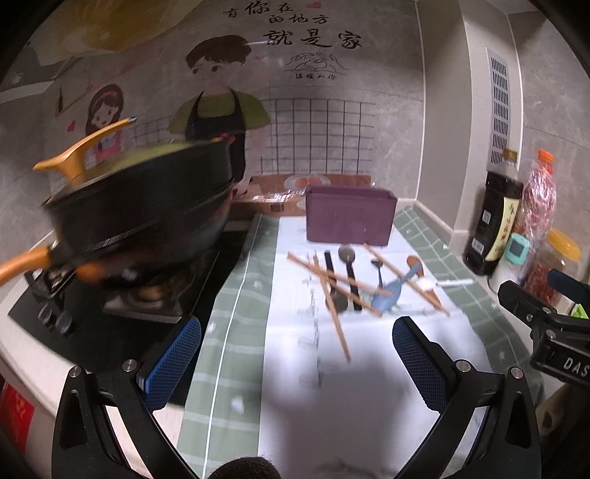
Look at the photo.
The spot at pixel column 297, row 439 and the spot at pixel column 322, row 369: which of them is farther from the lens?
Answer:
The spot at pixel column 322, row 369
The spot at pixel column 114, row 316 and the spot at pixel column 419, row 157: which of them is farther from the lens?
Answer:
The spot at pixel column 419, row 157
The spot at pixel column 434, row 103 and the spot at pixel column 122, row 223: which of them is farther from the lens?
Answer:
The spot at pixel column 434, row 103
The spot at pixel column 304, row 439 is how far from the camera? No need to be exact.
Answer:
Approximately 16 cm
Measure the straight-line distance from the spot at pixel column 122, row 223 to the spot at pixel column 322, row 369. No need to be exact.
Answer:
Approximately 27 cm
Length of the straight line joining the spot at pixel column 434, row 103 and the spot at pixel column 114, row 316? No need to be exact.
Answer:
Approximately 82 cm
